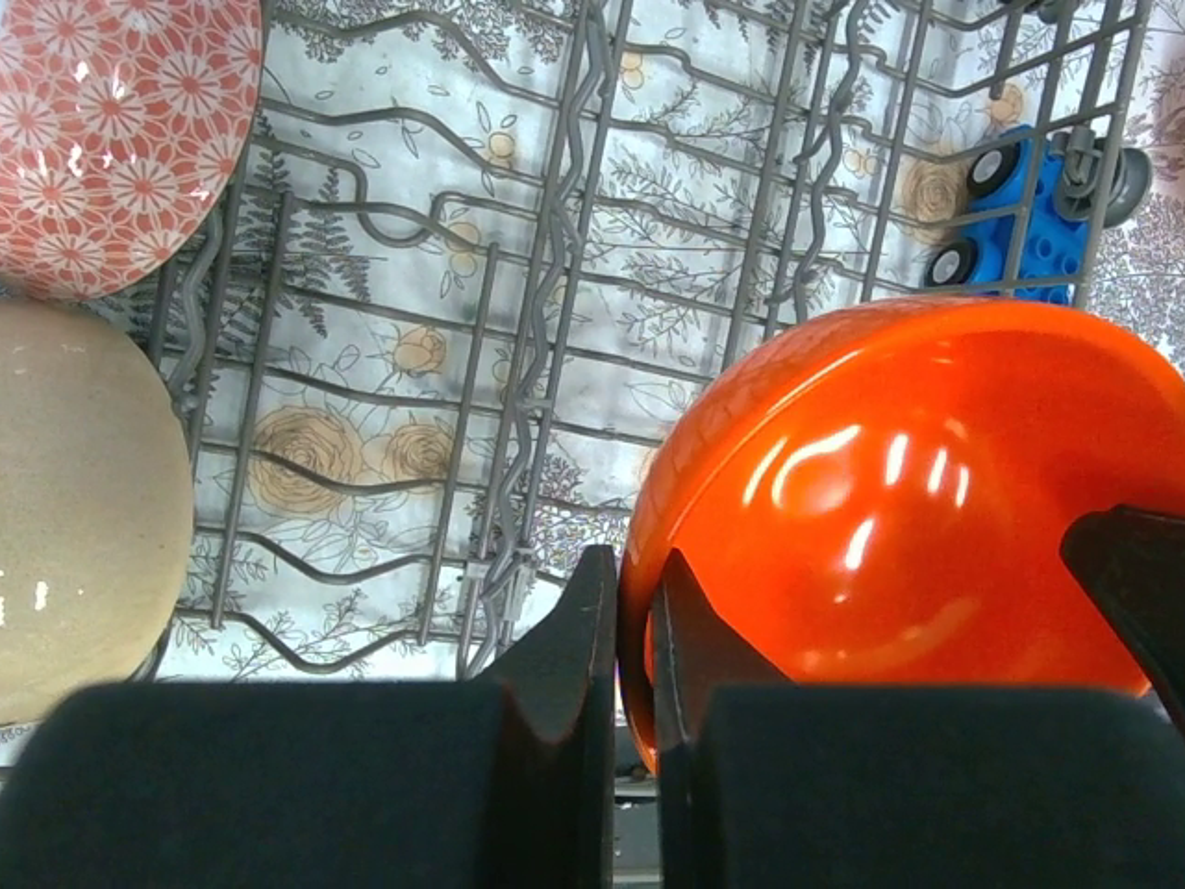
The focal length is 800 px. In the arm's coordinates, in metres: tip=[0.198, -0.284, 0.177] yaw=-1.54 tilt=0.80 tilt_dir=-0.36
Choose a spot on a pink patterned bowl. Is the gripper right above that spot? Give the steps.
Pink patterned bowl: at (58, 110)
Where the gripper would land: (486, 443)
Gap right in the picture ≈ -0.104 m
Gap up in the picture ≈ 0.088 m
Picture right, in the arm's axes = (cos(yaw), sin(yaw)) = (cos(-1.54), sin(-1.54)) = (0.031, -1.000)
Picture up, in the arm's axes = (-sin(yaw), cos(yaw)) = (1.000, 0.031)
Move = gap right * picture right + gap up * picture up = -0.104 * (0.031, -1.000) + 0.088 * (1.000, 0.031) = (0.085, 0.107) m
New position = tip + move = (0.198, -0.284) + (0.085, 0.107) = (0.283, -0.177) m
Distance to move = sqrt(0.085^2 + 0.107^2) = 0.137 m
Lined up (within 0.02 m)? 0.137 >= 0.02, so no
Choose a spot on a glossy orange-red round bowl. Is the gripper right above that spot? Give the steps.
Glossy orange-red round bowl: at (882, 467)
Where the gripper would land: (486, 443)
Gap right in the picture ≈ 0.056 m
Gap up in the picture ≈ 0.013 m (as if seen from straight overhead; perspective puts the point's pixel below the landing spot)
Picture right, in the arm's axes = (cos(yaw), sin(yaw)) = (cos(-1.54), sin(-1.54)) = (0.031, -1.000)
Picture up, in the arm's axes = (-sin(yaw), cos(yaw)) = (1.000, 0.031)
Move = gap right * picture right + gap up * picture up = 0.056 * (0.031, -1.000) + 0.013 * (1.000, 0.031) = (0.015, -0.056) m
New position = tip + move = (0.198, -0.284) + (0.015, -0.056) = (0.213, -0.340) m
Distance to move = sqrt(0.015^2 + (-0.056)^2) = 0.058 m
Lined up (within 0.02 m)? 0.058 >= 0.02, so no
